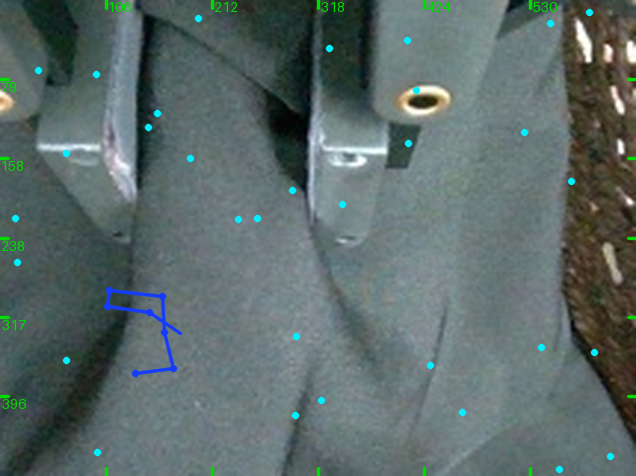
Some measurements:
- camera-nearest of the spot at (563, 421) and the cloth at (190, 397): The cloth at (190, 397).
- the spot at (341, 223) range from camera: 9.1cm.
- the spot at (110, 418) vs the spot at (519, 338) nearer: The spot at (110, 418).
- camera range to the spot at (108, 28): 7.6cm.
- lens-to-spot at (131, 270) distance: 8.9cm.
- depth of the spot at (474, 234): 14.6cm.
